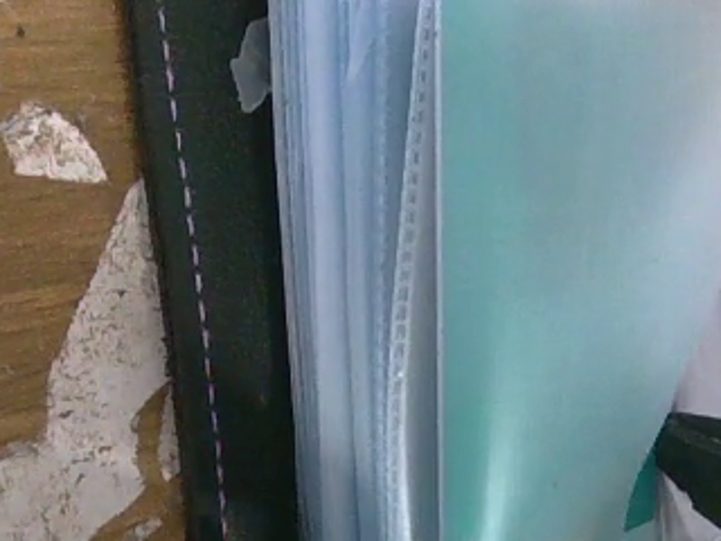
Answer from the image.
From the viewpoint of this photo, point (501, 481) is 10.7 cm away.
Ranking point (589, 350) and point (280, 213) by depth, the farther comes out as point (589, 350).
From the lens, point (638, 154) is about 12.3 cm away.
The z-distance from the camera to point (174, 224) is 9.0 cm.
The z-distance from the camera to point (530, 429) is 10.9 cm.
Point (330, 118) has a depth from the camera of 9.1 cm.
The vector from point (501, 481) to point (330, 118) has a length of 4.8 cm.
